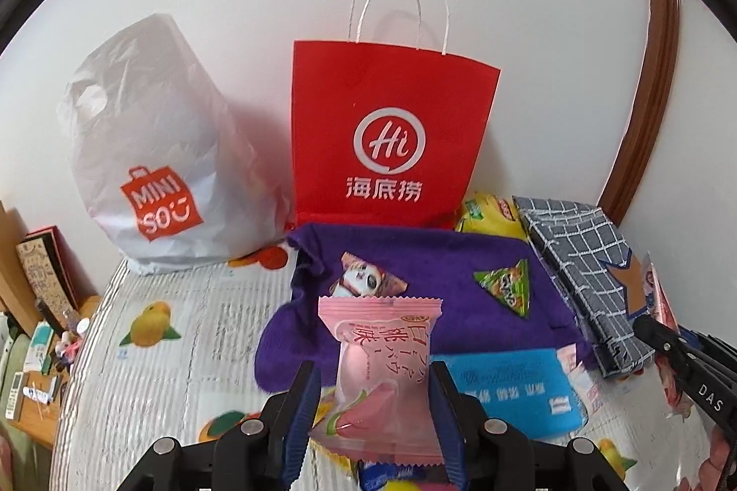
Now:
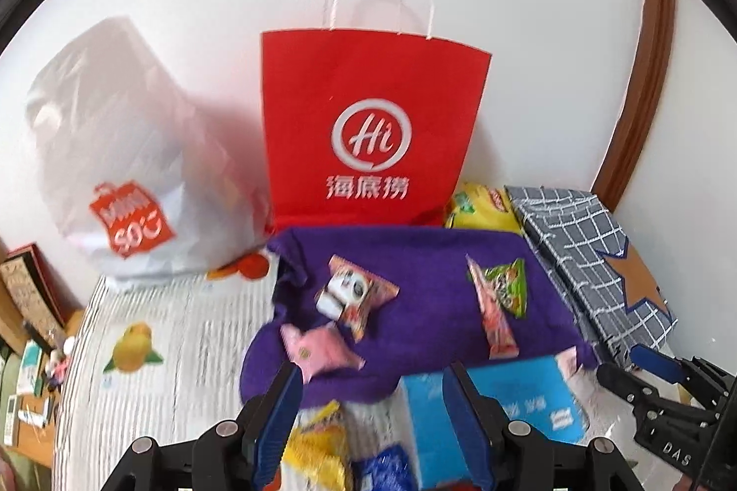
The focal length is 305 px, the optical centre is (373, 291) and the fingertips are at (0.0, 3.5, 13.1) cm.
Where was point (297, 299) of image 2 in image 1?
[314, 287]
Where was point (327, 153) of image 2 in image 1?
[348, 155]
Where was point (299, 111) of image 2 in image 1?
[324, 115]
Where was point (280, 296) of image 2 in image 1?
[298, 280]
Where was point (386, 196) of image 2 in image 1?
[401, 198]
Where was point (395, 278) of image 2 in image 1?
[406, 274]
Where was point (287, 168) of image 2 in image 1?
[311, 166]
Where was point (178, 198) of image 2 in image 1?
[209, 185]
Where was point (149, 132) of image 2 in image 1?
[188, 120]
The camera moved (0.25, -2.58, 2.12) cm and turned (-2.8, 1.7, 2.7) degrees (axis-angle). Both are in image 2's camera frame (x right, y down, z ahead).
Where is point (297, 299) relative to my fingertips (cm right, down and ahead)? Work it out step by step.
Same point in image 1: (314, 287)
Lens distortion: small
With the camera's turn undone = (314, 287) rotated by (2.8, -1.7, -2.7) degrees = (304, 275)
Shift in y = 275 - 299 = -24 px
Pixels from centre = 275 - 291 = -16 px
Depth = (focal length * move down - pixels from centre * move ahead) / shift = (305 * (-2.58) - (-16) * 2.12) / (-24) = (-786.9 - (-33.92)) / (-24) = -752.98 / (-24) = 31.4 cm
Right of the camera: about -8.0 cm
Down from the camera: about 0.8 cm
From the fingertips = (right, down, depth) - fingertips = (-8.0, 0.8, 31.4) - (0.0, 3.5, 13.1) = (-8.0, -2.7, 18.3) cm
Between the fingers? no
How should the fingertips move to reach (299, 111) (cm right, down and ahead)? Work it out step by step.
Same point in image 1: (324, 115)
Lens distortion: too large to triangulate
Depth by eye: about 25.5 cm
Right of the camera: about -7.3 cm
Down from the camera: about -17.7 cm
From the fingertips = (right, down, depth) - fingertips = (-7.3, -17.7, 25.5) - (0.0, 3.5, 13.1) = (-7.3, -21.2, 12.4) cm
Between the fingers? no
